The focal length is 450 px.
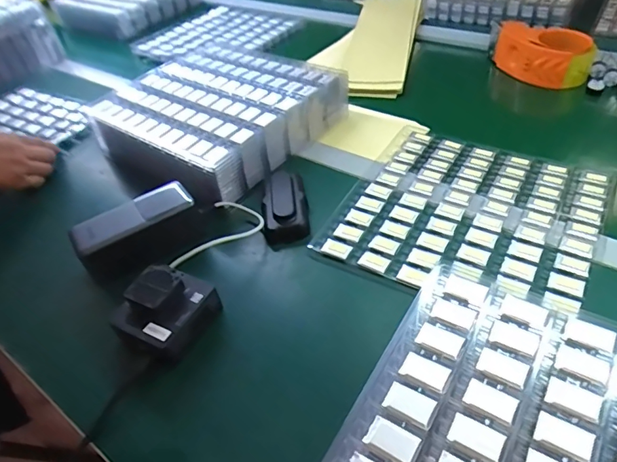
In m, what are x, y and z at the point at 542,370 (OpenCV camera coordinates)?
(0.153, 0.091, 0.297)

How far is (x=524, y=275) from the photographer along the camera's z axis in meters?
0.43

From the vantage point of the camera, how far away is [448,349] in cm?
31.5

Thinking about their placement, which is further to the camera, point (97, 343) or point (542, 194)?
point (542, 194)

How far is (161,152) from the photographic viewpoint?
570 mm

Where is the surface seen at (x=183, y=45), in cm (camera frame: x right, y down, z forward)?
(-25.4, -37.6, 91.8)

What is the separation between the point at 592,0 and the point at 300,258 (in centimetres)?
85.7

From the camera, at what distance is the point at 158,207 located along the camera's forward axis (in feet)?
1.62

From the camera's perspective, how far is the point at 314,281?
0.47 m

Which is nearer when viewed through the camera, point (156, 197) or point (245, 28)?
point (156, 197)

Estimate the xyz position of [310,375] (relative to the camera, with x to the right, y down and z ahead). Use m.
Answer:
(0.002, 0.134, 0.419)

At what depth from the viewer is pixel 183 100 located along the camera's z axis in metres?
0.62

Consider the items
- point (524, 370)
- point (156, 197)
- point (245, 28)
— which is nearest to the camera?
point (524, 370)

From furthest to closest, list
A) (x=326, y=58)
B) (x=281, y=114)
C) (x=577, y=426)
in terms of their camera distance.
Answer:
(x=326, y=58) → (x=281, y=114) → (x=577, y=426)

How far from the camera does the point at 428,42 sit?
0.92m

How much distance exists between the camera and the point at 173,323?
0.40 metres

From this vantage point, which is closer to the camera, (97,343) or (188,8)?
(97,343)

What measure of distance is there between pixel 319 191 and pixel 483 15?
576 millimetres

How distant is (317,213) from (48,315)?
31.7 centimetres

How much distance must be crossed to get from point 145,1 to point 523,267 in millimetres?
974

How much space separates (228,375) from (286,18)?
2.704 ft

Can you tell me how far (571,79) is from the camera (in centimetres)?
67.8

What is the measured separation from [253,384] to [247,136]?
28.7cm
